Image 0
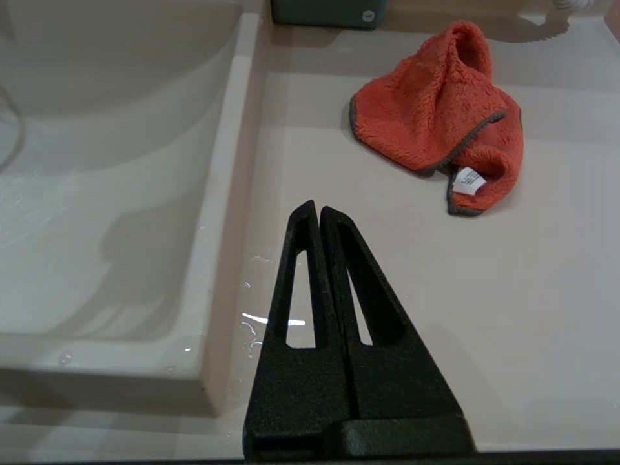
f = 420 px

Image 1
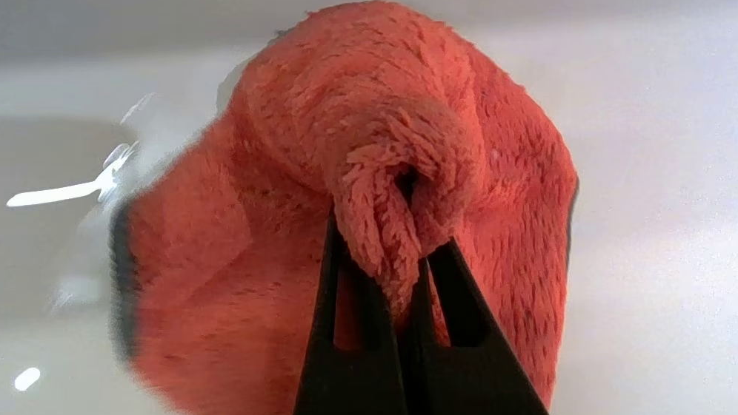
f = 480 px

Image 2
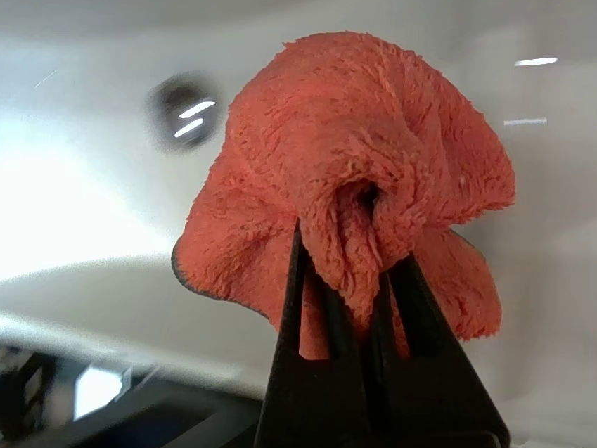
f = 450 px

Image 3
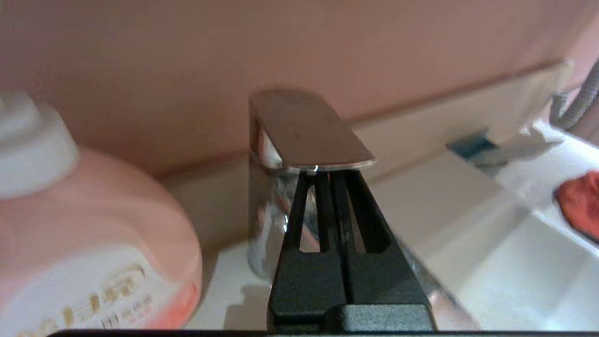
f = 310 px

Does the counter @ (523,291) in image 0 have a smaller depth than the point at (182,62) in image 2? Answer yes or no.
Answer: Yes.
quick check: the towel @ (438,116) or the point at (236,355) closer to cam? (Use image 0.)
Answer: point at (236,355)
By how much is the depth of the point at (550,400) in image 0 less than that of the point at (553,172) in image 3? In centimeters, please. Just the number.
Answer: 25.3
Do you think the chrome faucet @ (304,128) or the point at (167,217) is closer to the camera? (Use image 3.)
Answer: chrome faucet @ (304,128)
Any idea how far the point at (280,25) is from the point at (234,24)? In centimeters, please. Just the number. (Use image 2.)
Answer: 4.0
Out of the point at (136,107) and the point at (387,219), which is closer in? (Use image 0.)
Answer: point at (387,219)
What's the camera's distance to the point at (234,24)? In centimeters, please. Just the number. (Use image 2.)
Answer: 35.0
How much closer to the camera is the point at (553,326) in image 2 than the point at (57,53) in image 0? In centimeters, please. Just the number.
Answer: 9.0
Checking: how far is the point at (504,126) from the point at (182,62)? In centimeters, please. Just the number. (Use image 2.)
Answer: 27.7
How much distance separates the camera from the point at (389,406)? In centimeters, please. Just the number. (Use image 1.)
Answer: 7.1
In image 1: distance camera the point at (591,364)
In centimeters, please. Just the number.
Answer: 15.8
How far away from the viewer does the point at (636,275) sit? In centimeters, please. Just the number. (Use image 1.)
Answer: 16.0
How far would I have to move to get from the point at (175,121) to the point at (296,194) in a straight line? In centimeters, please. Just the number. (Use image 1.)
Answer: 4.3
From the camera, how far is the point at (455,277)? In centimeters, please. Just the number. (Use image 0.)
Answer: 26.7
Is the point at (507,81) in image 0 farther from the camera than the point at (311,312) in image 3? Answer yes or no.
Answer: Yes.
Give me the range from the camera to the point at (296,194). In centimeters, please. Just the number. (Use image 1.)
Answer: 13.3
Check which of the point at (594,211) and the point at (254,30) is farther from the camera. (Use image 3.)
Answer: point at (594,211)
